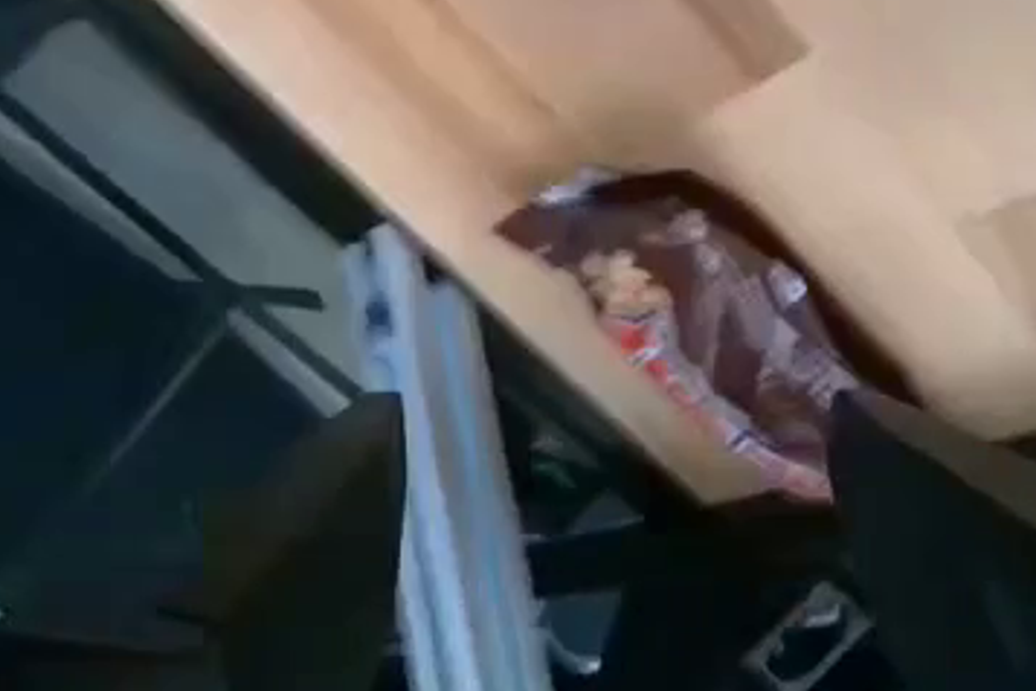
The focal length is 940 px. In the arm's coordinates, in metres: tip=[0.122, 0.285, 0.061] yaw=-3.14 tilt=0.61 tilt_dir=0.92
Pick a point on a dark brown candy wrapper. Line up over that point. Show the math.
Dark brown candy wrapper: pixel (718, 320)
Going straight down, the gripper lands at: (774, 111)
Error right in the image ≈ 0.000 m
Error up in the image ≈ -0.032 m
Image right, in the arm's axes = (cos(yaw), sin(yaw)) = (cos(-3.14), sin(-3.14)) = (-1.000, -0.002)
Image up, in the arm's axes = (-sin(yaw), cos(yaw)) = (0.002, -1.000)
Move = error right * image right + error up * image up = 0.000 * (-1.000, -0.002) + (-0.032) * (0.002, -1.000) = (0.000, 0.032) m
New position = tip + move = (0.122, 0.285) + (0.000, 0.032) = (0.122, 0.317) m
Length of the move = sqrt(0.000^2 + 0.032^2) = 0.032 m
Lined up before the move (within 0.02 m)? 0.032 >= 0.02, so no
